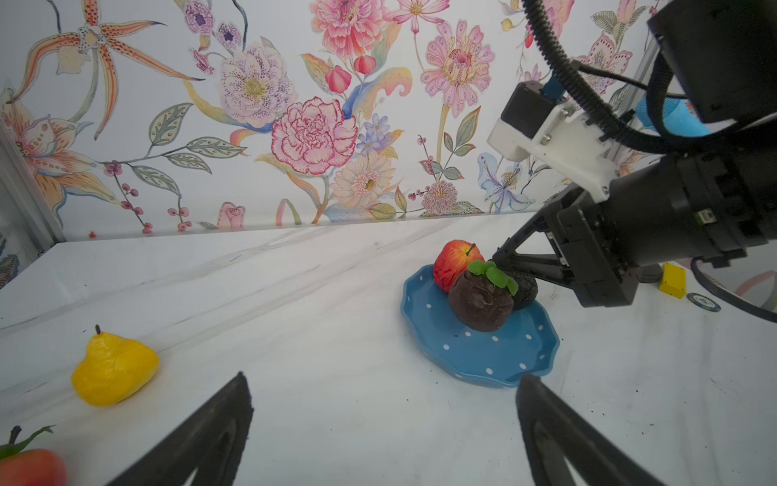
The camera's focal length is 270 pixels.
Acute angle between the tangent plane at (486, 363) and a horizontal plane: 1°
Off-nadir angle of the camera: 58°
